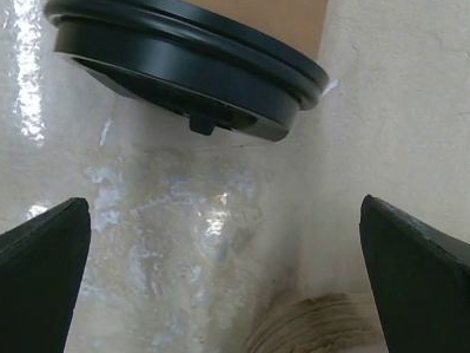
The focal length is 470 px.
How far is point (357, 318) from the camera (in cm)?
16.9
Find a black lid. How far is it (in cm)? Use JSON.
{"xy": [163, 51], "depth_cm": 11.9}
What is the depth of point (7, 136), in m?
0.195
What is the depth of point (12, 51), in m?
0.188
